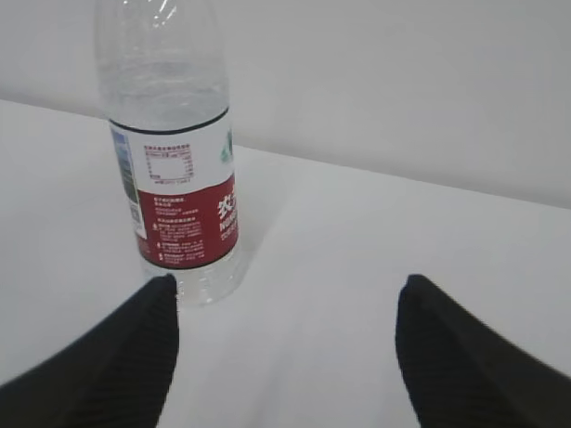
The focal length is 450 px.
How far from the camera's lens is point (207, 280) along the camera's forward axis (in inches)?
10.83

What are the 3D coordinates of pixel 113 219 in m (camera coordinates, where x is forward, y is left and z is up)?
(0.364, 0.136, -0.004)

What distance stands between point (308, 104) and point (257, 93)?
52mm

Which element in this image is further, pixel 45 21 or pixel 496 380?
pixel 45 21

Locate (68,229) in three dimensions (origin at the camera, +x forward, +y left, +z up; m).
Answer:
(0.353, 0.166, -0.012)

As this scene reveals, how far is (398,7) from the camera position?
35.3 cm

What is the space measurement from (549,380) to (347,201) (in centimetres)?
31.4

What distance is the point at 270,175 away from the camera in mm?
420

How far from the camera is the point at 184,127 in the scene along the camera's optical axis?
0.216 meters

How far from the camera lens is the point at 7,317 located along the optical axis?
283 mm

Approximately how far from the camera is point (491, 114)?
37.7 centimetres

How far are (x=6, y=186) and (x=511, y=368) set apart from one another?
43.1 cm

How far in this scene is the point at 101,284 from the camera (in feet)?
1.003

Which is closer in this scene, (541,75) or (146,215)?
(146,215)

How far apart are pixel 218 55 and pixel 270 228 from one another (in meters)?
0.186

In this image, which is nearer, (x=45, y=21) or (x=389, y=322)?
(x=389, y=322)

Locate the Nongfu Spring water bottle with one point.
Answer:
[173,168]

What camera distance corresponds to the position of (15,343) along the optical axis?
0.267 metres
